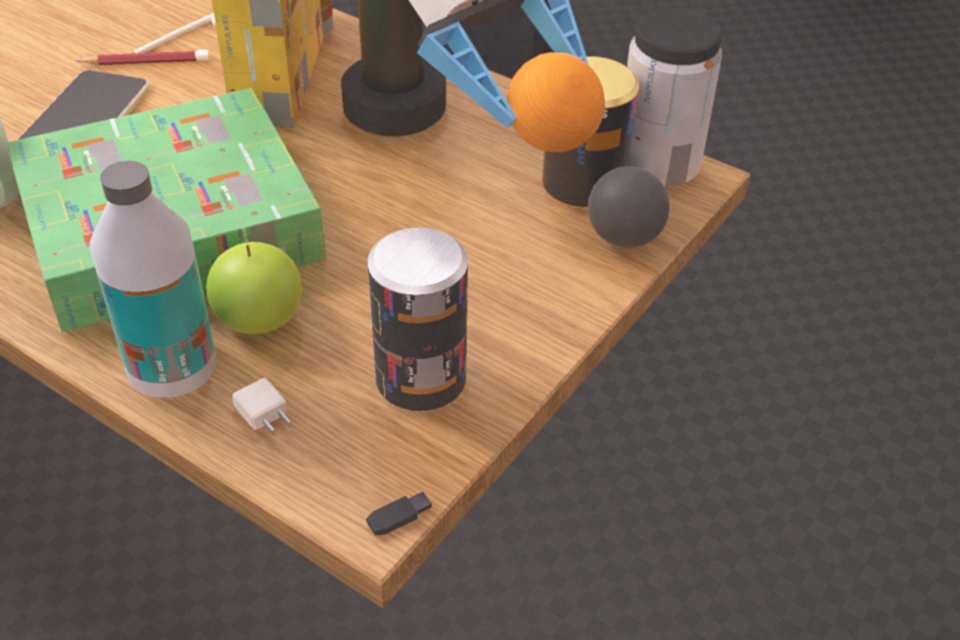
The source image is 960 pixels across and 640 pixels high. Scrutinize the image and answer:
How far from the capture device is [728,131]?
2.556m

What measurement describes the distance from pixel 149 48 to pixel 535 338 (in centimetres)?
55.2

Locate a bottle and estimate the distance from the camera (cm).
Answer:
[151,286], 73.6 cm

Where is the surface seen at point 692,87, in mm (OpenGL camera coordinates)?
(174, 190, -921)

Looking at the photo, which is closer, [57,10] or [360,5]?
[360,5]

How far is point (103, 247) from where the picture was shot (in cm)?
72.6

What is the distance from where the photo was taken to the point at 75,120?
1.041 m

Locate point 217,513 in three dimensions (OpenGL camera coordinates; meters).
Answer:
(-0.414, -0.305, -1.776)

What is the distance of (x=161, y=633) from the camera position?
5.329ft

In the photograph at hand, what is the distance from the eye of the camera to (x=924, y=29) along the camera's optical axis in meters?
2.900

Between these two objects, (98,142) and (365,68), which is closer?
(98,142)

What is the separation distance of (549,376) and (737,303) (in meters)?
1.388

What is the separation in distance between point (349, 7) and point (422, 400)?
2326 millimetres

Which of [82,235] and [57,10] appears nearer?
[82,235]

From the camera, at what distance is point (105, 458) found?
1.851 metres

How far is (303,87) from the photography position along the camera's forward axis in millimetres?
1082

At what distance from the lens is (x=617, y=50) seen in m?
2.798

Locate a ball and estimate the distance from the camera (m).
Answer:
(628, 207), 0.890 m

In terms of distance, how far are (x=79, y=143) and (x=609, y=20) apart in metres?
2.168
